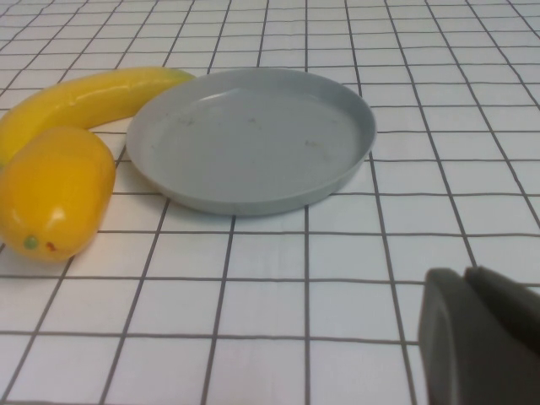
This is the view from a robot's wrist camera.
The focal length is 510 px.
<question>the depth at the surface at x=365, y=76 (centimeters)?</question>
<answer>~50.0 cm</answer>
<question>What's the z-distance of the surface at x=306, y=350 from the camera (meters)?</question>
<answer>~0.265 m</answer>
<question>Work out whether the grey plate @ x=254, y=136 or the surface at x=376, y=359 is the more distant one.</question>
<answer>the grey plate @ x=254, y=136</answer>
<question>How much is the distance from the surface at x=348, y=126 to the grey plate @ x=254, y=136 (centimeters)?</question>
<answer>~7.8 cm</answer>
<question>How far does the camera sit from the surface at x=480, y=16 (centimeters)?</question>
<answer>~60.3 cm</answer>
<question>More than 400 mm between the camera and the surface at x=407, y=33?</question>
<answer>yes</answer>
